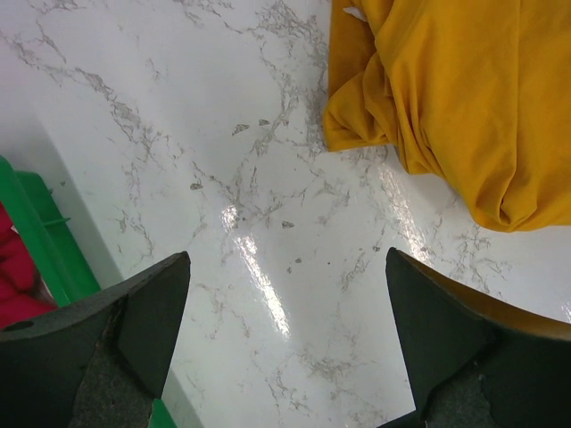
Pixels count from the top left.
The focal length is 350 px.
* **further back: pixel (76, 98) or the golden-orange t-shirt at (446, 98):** pixel (76, 98)
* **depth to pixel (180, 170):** 30 centimetres
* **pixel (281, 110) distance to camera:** 30 centimetres
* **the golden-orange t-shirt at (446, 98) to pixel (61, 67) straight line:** 30 centimetres
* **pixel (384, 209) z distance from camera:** 31 centimetres
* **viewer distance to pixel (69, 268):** 27 centimetres
